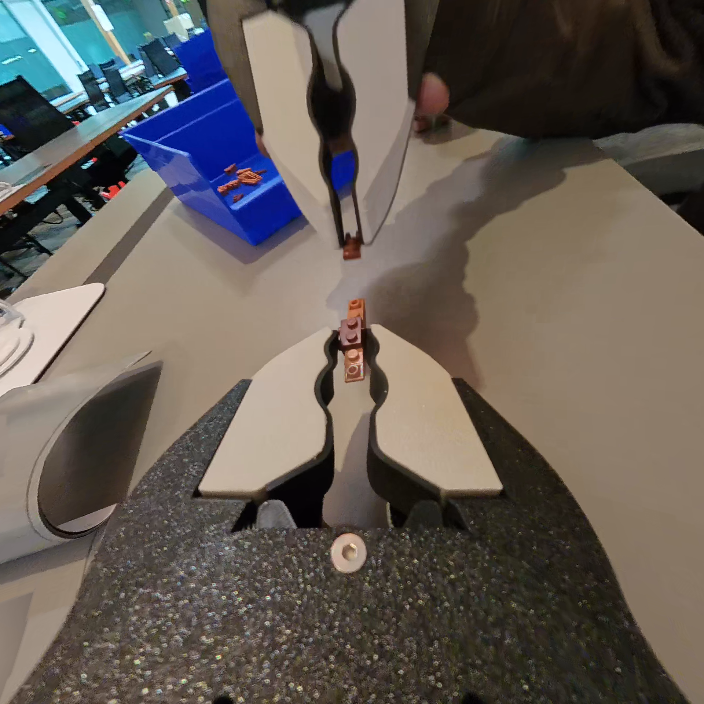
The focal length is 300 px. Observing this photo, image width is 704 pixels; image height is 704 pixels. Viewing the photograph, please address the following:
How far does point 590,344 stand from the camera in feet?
0.568

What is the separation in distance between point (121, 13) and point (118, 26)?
210mm

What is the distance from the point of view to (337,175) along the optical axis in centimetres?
34.5

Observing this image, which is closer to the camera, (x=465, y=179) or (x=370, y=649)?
(x=370, y=649)

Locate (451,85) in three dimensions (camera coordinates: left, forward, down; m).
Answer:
(-0.072, 0.216, -0.194)

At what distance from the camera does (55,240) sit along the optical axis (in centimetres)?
296.1

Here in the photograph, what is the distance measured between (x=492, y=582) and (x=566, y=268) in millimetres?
230

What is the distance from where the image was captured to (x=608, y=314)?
7.15 inches

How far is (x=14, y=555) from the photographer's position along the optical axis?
0.505 ft

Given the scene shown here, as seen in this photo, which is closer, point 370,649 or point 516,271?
point 370,649

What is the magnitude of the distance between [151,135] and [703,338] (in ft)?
2.081

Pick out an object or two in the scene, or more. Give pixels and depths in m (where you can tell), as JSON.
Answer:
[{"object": "small lego assembly", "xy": [355, 343], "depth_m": 0.125}, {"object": "grey table", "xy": [552, 304], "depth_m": 0.195}, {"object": "blue bin", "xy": [213, 179]}, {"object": "curled instruction booklet", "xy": [68, 438]}]

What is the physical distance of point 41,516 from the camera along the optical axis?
0.469 ft

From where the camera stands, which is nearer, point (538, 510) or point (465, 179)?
point (538, 510)

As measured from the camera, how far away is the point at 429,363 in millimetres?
101

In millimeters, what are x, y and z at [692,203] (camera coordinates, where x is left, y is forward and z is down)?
(-318, 275, -138)

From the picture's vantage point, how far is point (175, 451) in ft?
0.235

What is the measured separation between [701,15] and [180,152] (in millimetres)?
408
